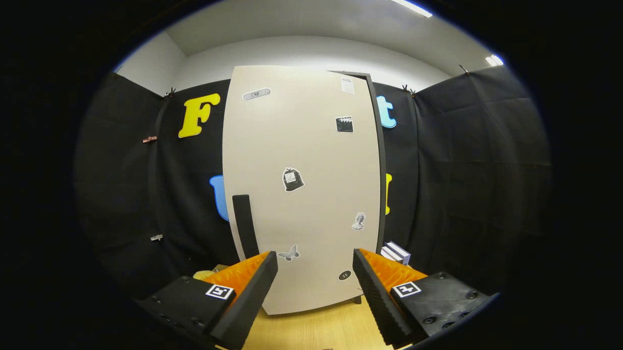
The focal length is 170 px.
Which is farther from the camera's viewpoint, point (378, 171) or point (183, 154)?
point (183, 154)

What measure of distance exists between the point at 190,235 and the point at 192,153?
2.081ft

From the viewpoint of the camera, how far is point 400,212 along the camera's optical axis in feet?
3.75

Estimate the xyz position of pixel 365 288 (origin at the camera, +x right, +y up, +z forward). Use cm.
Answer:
(4.1, -9.8, 9.1)

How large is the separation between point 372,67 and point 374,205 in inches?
56.66

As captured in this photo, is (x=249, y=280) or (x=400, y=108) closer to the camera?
(x=249, y=280)

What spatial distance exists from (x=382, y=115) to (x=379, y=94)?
0.771 feet

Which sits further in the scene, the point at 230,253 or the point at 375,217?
the point at 230,253

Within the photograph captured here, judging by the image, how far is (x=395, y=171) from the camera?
1.13m

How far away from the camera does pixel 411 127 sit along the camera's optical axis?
1.13 metres

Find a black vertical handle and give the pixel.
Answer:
[245, 226]

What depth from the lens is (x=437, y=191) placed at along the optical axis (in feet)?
3.10

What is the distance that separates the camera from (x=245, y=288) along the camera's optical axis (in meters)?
0.07

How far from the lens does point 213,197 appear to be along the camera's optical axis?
2.890ft

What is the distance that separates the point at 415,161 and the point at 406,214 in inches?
19.77

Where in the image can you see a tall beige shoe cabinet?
[301,161]

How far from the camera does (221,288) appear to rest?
62 mm

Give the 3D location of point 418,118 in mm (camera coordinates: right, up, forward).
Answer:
(907, 569, 1130)

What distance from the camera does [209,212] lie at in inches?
34.21
